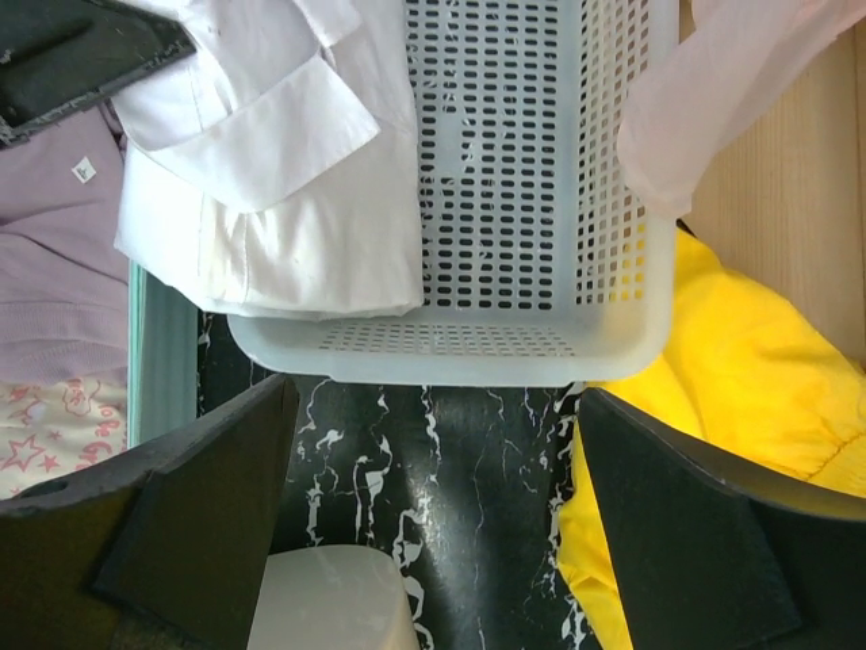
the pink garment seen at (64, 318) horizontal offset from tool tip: Left: 24.1 cm.
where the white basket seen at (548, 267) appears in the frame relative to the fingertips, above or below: Above.
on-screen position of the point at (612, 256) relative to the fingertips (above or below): Above.
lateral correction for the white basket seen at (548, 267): Right.
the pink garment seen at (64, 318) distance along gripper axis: 14.6 cm.
